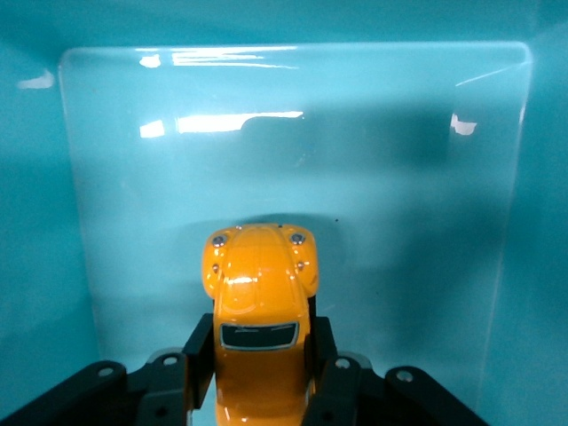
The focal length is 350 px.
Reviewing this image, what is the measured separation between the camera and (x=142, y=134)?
0.561 ft

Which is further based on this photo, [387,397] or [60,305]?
[60,305]

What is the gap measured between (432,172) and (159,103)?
0.138 meters

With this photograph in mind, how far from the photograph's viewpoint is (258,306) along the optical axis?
0.411 ft

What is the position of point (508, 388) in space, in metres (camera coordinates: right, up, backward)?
(0.115, -0.089, -0.177)

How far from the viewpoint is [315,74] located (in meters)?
0.160

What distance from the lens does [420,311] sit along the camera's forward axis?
18.7 cm

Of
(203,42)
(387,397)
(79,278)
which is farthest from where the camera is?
(79,278)

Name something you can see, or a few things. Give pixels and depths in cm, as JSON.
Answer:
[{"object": "car", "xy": [257, 280], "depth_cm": 12.8}]

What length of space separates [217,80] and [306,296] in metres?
0.108

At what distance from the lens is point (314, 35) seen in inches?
5.75

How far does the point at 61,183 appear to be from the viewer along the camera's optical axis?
170 millimetres

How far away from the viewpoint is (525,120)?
16.0cm

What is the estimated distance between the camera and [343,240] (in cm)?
17.9

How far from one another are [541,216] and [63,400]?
0.192 metres

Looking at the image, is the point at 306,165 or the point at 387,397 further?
the point at 306,165

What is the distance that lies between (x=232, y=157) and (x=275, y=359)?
0.097 m

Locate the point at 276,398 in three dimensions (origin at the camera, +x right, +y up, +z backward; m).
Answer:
(-0.004, -0.065, -0.123)
